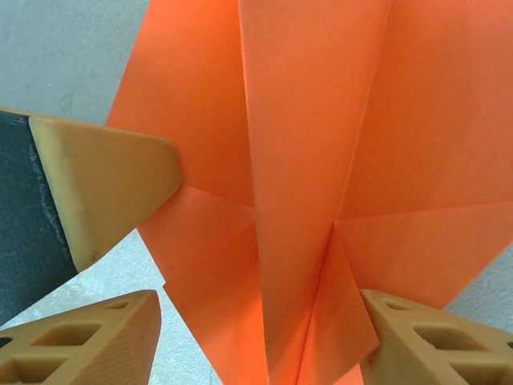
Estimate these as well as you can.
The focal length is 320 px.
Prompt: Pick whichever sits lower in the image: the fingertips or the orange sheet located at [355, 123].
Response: the fingertips

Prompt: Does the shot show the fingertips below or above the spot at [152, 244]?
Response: below

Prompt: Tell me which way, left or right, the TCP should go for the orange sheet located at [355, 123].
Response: right

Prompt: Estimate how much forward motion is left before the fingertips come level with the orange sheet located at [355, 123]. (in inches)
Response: 0.7

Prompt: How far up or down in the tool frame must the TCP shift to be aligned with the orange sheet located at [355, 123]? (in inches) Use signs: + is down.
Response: -2.0

